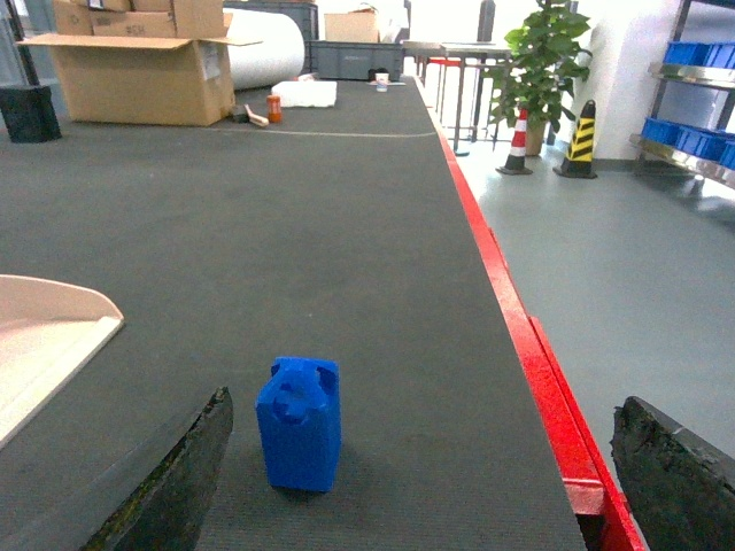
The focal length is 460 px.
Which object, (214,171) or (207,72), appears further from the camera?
(207,72)

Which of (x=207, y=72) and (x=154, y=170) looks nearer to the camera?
(x=154, y=170)

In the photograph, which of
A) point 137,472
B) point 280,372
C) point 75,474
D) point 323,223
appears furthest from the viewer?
point 323,223

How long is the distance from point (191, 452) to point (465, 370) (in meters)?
0.378

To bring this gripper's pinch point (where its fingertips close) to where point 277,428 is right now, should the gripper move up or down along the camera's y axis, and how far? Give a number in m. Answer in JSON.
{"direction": "down", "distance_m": 0.067}

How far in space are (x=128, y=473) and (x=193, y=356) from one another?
40.5cm

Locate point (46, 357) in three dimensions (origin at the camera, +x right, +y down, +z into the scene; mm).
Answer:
(-316, 69, 439)

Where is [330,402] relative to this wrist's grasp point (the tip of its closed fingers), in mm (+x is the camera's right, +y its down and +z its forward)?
(-37, 50, 188)

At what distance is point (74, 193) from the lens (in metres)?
0.888

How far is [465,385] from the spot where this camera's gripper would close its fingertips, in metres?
0.331

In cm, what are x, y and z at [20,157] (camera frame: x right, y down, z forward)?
(-85.6, -31.1, 110.0)

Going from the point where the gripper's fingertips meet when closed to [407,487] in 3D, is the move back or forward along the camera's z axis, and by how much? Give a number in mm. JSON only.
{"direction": "forward", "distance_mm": 220}

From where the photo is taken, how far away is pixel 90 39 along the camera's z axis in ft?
4.351

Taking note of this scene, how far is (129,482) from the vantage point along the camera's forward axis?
0.072m

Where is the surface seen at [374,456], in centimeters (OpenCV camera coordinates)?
(0.0, 12.8, 34.4)

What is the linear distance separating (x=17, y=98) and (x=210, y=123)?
49.9cm

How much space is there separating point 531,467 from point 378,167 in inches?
34.05

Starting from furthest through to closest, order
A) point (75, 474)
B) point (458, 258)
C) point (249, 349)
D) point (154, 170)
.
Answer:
point (154, 170), point (458, 258), point (249, 349), point (75, 474)

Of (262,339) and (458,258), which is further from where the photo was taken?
(458,258)

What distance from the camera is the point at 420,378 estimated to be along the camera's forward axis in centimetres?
42.5

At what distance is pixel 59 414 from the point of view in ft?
1.243

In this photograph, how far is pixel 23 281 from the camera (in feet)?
1.610

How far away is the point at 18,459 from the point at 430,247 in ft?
1.755

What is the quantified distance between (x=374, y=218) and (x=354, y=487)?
55.4 centimetres

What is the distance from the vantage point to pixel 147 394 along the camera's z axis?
0.404 meters

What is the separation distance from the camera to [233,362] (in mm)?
444

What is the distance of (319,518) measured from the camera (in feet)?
0.984
